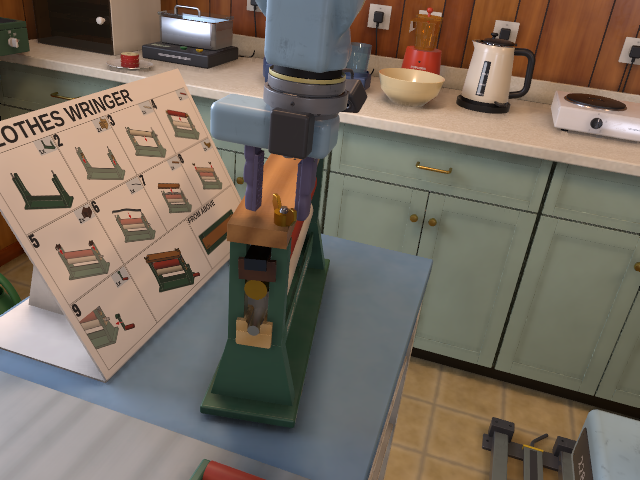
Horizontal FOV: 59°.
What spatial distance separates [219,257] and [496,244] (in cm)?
114.8

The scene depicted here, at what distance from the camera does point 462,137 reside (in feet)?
5.40

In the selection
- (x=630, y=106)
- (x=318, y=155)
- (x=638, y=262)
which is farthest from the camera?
(x=630, y=106)

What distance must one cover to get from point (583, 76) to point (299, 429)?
6.256 feet

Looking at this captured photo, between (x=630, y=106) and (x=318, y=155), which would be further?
(x=630, y=106)

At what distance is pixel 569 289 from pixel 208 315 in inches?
53.77

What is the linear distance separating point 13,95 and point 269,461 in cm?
205.8

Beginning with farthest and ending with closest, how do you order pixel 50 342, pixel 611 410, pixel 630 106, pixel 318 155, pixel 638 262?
pixel 611 410
pixel 630 106
pixel 638 262
pixel 50 342
pixel 318 155

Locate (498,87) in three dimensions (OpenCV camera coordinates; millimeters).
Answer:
(585, -500, 1855)

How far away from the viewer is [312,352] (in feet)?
2.39

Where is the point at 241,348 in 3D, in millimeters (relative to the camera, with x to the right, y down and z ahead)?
(-82, 113, 591)

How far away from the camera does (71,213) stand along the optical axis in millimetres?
657

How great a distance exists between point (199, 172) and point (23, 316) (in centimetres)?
32.6

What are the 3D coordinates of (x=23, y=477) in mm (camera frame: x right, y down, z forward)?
(-271, 217, 517)

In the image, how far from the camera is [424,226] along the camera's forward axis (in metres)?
1.83

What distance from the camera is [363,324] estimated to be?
79.3cm

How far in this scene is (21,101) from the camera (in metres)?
2.12

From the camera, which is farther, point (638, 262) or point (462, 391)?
point (462, 391)

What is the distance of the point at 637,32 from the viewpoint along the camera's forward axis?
76.42 inches

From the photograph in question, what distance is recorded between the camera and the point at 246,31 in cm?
236.3

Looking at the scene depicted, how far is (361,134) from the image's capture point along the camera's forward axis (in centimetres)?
176.7

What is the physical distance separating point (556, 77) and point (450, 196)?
28.28 inches

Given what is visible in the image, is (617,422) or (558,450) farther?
(558,450)
